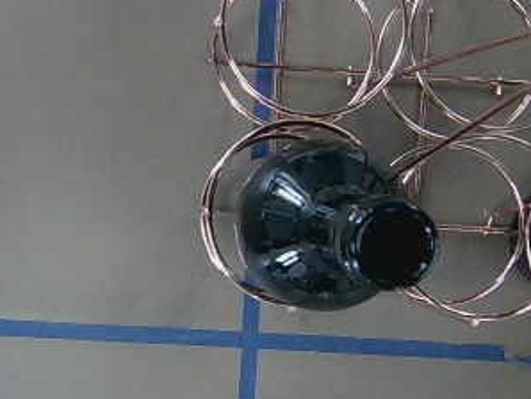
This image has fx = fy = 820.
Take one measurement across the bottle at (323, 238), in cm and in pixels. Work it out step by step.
Actual span ≈ 6.5 cm
Edge pixels: (269, 291), (386, 178)
Span in pixels = √((386 - 269)² + (291 - 178)²) = 163 px
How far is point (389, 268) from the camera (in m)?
0.24
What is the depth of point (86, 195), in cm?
49.0
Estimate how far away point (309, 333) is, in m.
0.49
